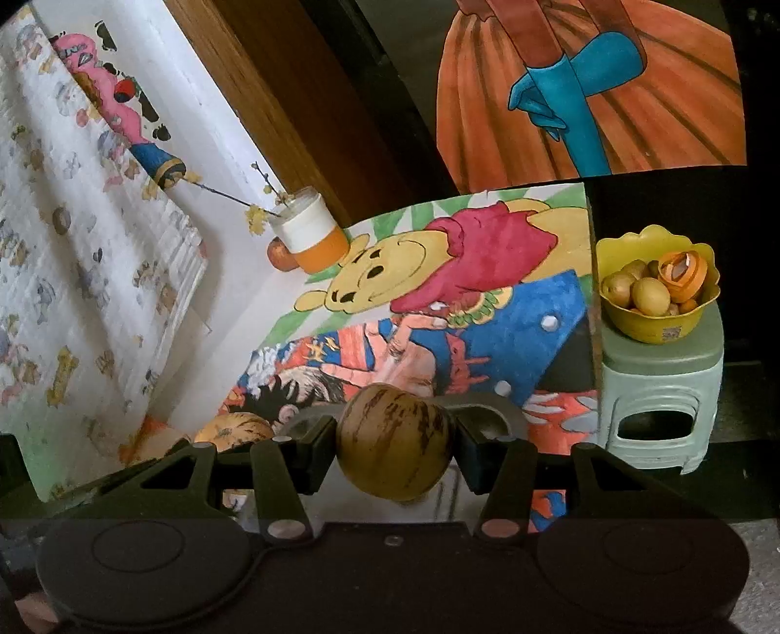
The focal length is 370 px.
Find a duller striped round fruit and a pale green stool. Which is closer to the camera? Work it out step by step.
Duller striped round fruit: pixel (394, 439), depth ≈ 11.5 cm
Pale green stool: pixel (678, 375), depth ≈ 42.4 cm
Compare the depths: 11.5 < 42.4
Closer: duller striped round fruit
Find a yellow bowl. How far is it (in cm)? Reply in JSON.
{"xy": [613, 251], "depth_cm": 51.3}
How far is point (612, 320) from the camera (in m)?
0.50
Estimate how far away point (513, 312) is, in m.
0.23
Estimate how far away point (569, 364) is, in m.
0.20
